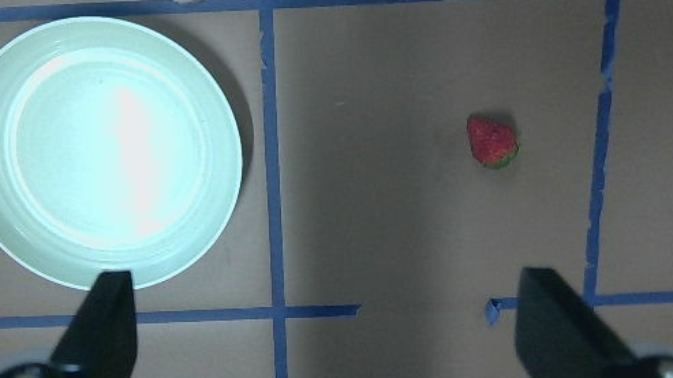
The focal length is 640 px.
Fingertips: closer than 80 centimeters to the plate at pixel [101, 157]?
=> yes
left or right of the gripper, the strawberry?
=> right
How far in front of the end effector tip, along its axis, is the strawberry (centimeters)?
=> 28.1 centimeters
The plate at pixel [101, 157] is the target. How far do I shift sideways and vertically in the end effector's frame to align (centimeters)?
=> left 14.6 centimeters, down 4.1 centimeters
